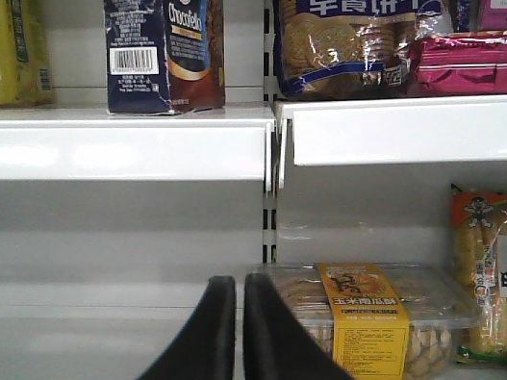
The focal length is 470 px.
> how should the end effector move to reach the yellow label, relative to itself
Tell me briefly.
13.0 cm right, 21.0 cm down and 28.6 cm forward to reach the yellow label.
